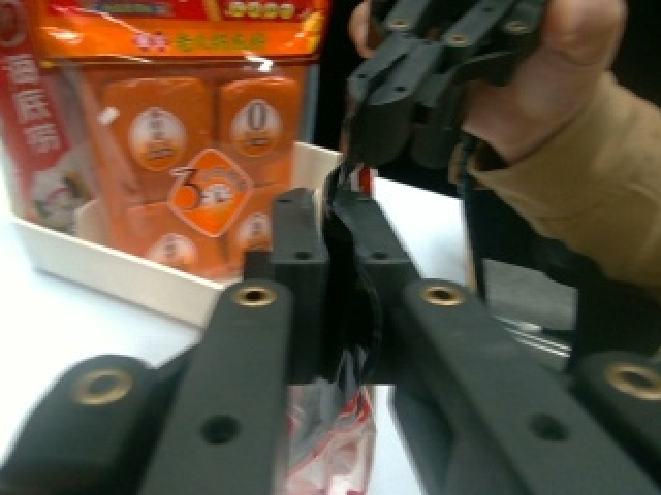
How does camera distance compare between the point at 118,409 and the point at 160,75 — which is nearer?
the point at 118,409

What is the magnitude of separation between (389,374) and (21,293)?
0.986 feet

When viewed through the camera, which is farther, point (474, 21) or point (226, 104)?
point (226, 104)

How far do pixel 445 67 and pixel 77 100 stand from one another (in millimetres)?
195

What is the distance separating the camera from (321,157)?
352 mm

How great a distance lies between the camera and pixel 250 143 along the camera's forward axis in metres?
0.300

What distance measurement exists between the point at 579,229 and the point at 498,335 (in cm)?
26.5

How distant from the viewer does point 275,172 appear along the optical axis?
1.059ft

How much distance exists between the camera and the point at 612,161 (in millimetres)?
260

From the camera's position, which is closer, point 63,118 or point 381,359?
point 381,359

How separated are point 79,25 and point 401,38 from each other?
0.174 m

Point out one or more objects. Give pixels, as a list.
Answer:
- packet (339, 419)

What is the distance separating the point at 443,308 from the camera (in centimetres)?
7.2

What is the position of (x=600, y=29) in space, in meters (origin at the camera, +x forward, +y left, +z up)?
(0.164, -0.093, 0.076)

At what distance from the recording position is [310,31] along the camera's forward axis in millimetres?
299

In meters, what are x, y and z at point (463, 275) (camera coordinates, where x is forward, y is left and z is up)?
(0.412, -0.118, -0.025)

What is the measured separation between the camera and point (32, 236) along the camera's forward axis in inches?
10.91

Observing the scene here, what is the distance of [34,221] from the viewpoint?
276mm
